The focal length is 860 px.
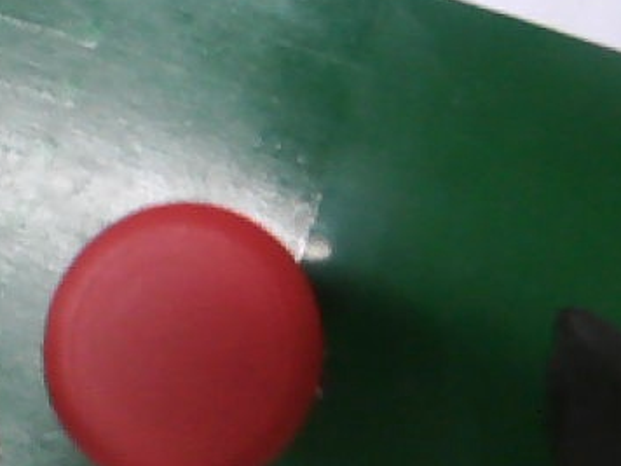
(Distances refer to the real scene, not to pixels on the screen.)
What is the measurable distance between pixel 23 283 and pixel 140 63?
5.6cm

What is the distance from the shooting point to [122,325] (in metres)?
0.112

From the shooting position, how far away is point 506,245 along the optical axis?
194 millimetres

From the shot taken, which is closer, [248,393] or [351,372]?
[248,393]

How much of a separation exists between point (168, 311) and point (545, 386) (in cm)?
10.8

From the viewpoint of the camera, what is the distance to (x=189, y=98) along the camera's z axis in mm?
193

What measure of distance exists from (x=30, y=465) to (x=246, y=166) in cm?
7.9

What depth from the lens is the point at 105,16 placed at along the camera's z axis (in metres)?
0.193

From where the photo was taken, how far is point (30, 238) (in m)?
0.189

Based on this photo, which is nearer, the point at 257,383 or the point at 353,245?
the point at 257,383

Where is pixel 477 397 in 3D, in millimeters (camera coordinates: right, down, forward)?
(35, 35, 191)

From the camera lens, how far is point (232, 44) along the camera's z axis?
194mm

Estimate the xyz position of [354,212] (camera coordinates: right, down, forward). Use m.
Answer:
(0.010, -0.005, 0.193)

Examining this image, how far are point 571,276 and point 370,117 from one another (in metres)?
0.056

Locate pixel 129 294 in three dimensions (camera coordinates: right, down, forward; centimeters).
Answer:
(-2.4, 0.8, 11.2)

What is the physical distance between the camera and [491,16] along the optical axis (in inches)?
7.74

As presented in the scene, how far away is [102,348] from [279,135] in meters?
0.092

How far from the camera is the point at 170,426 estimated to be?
0.111 meters

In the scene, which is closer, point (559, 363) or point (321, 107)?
point (559, 363)

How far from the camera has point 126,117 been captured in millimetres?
192

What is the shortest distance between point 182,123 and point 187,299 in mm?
88
